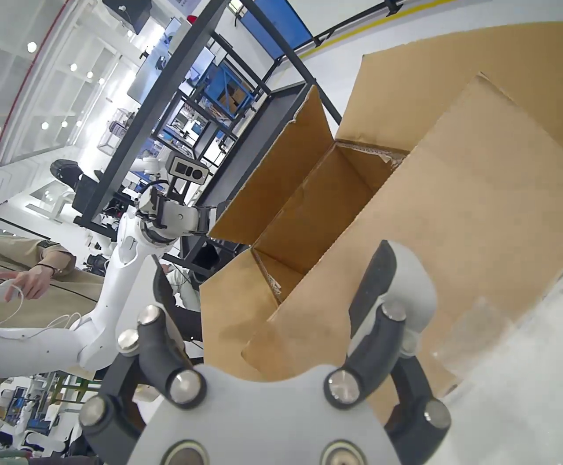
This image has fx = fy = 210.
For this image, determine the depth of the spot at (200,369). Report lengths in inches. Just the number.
2.6
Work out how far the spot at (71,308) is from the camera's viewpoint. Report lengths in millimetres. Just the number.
705
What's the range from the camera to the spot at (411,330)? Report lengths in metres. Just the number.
0.075
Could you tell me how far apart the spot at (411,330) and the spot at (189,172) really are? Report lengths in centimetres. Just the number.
37.8
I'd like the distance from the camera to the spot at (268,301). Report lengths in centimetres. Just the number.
28.5
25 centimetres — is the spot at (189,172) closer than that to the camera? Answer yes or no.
no
